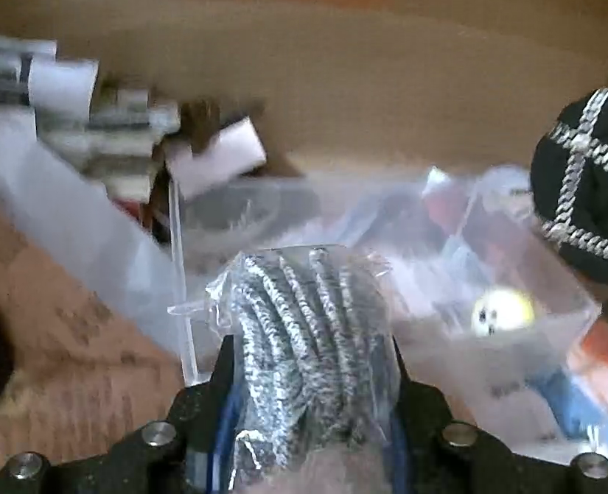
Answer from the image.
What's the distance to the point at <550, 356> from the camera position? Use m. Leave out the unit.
0.272

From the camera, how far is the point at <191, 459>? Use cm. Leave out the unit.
7.5

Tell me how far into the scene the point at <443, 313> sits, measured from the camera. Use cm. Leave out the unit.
34.6

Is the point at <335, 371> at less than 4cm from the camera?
no

